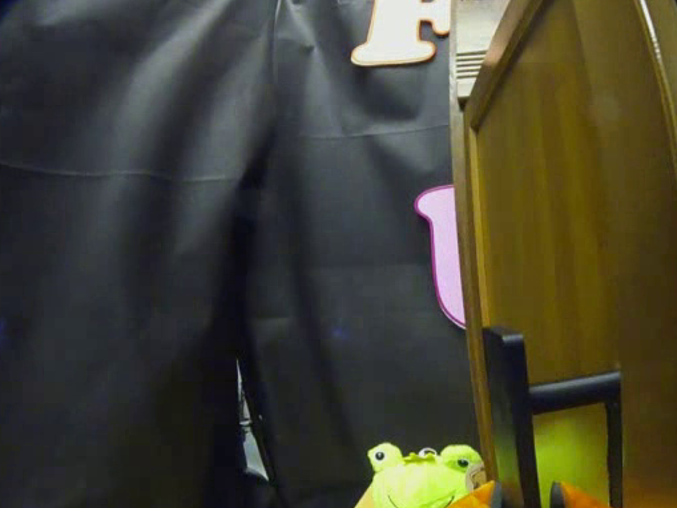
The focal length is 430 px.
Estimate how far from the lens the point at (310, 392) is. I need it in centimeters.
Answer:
The camera is 70.7 cm from the point at (310, 392).
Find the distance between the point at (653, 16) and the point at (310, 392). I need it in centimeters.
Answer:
72.8 cm
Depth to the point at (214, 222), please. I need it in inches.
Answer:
Looks like 23.2 in.
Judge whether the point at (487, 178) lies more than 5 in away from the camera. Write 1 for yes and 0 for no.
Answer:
1
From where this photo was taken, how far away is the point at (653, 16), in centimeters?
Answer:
Approximately 8.9 cm.
